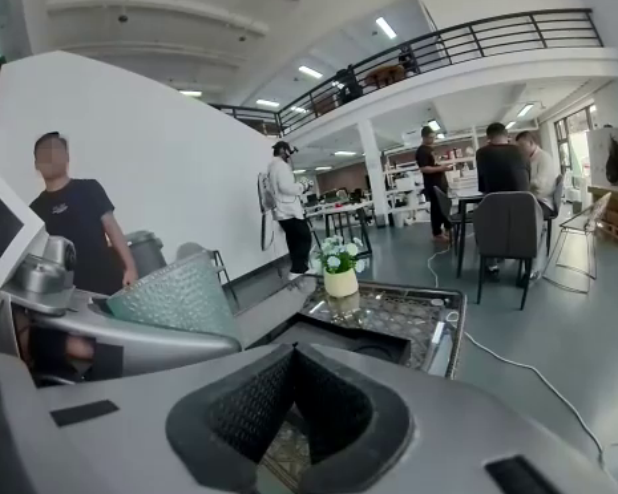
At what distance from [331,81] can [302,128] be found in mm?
1289

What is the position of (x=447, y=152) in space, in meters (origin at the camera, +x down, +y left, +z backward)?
(-1.773, -2.626, -3.215)

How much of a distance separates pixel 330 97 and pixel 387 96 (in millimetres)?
1329

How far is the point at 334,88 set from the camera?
3.841 m

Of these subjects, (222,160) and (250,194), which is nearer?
(222,160)

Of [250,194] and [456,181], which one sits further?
[250,194]

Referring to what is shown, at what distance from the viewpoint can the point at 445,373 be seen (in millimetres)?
284

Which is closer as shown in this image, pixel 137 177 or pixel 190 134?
pixel 137 177

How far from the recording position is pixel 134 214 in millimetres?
1628

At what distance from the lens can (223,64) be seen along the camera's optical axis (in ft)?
11.697

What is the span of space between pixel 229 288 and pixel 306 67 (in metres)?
5.087

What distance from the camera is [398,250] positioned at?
2.659 m

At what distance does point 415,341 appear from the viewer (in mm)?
383

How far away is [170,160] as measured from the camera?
75.11 inches

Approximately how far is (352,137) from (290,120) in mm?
1659

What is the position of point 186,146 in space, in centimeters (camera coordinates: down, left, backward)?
(-123.5, 147.7, -205.0)

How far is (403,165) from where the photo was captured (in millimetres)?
3784
